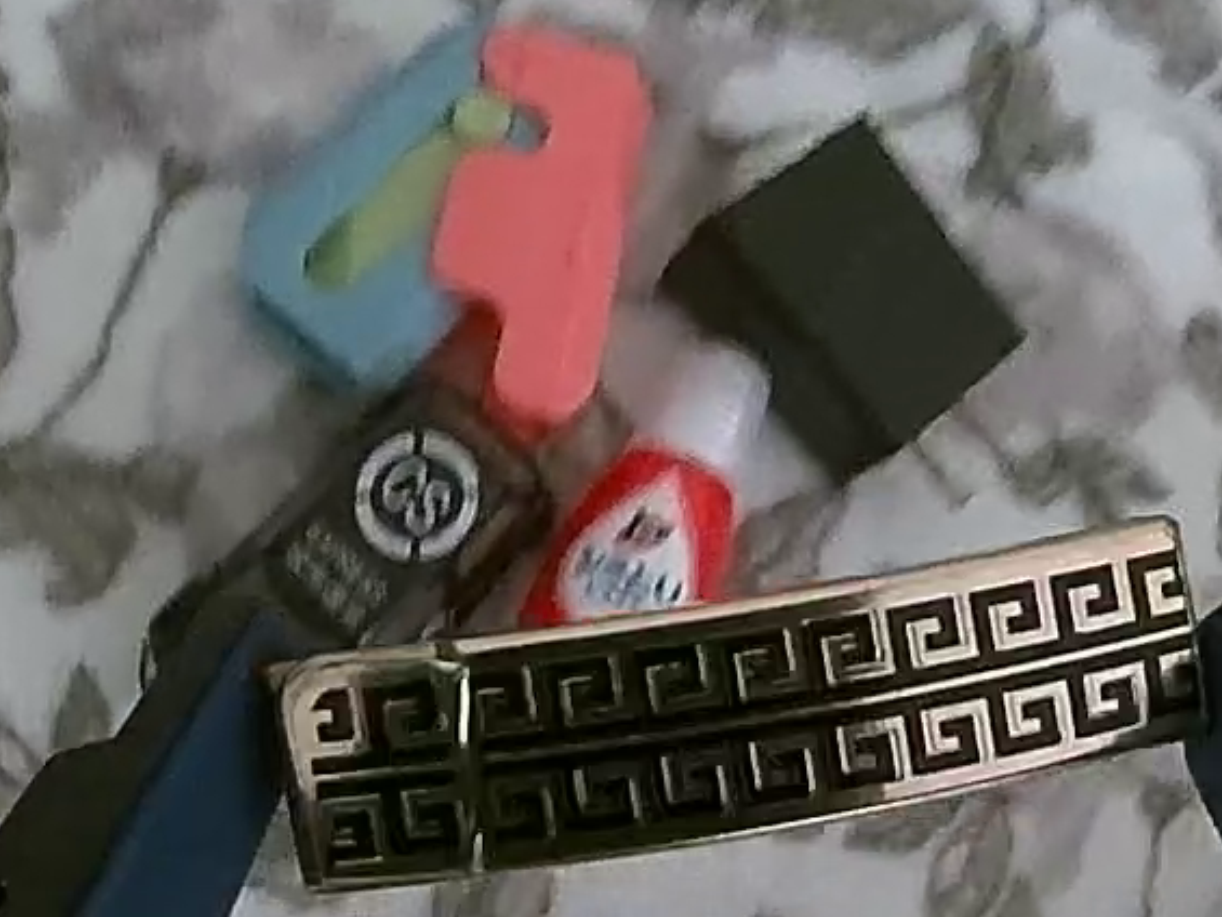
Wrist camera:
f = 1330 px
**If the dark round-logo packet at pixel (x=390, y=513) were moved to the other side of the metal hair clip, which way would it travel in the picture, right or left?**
right

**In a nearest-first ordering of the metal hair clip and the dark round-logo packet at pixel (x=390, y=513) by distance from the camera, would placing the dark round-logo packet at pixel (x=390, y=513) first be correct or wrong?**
wrong

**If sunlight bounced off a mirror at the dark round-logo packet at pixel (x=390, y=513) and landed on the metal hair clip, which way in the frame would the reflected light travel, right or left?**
right

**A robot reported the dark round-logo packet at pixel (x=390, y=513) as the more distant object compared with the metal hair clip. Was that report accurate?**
yes

